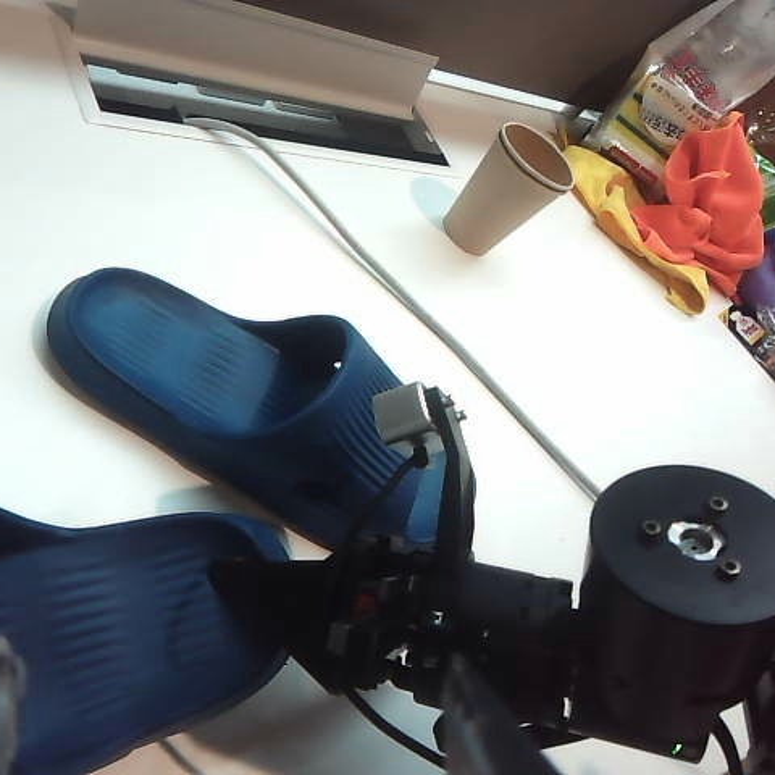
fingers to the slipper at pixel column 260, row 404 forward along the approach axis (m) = 0.314
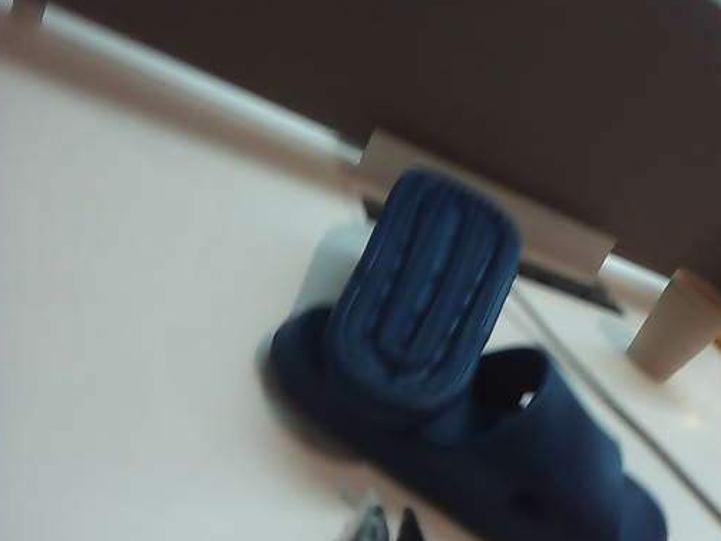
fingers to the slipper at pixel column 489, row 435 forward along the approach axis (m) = 0.217
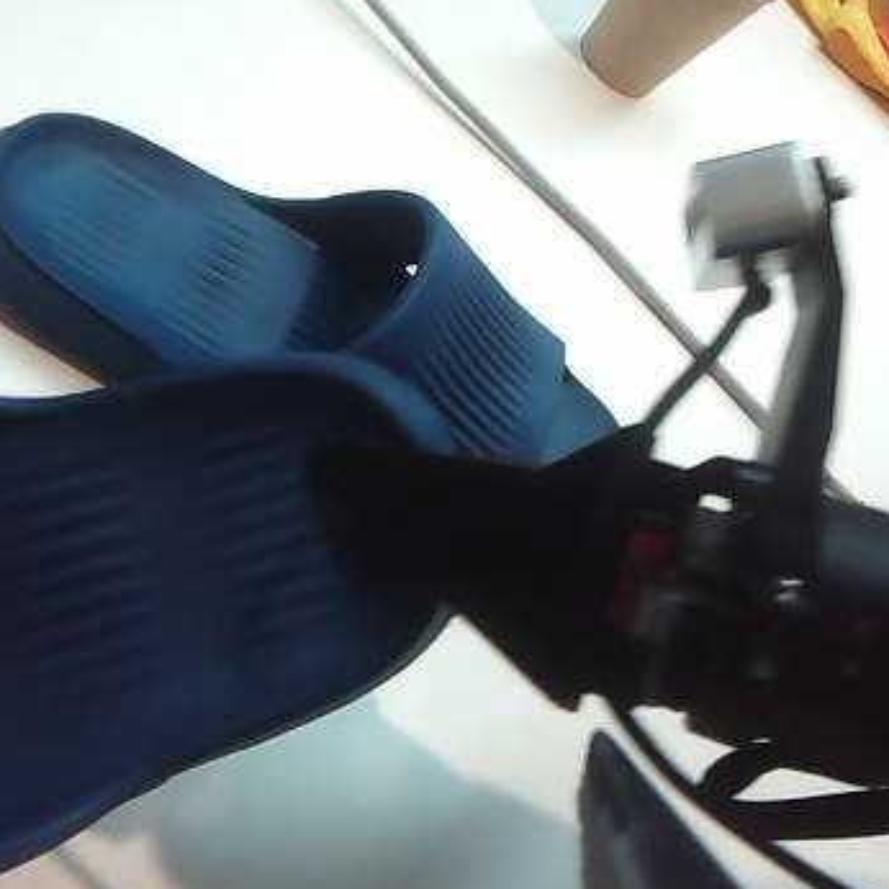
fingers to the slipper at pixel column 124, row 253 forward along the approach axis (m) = 0.308
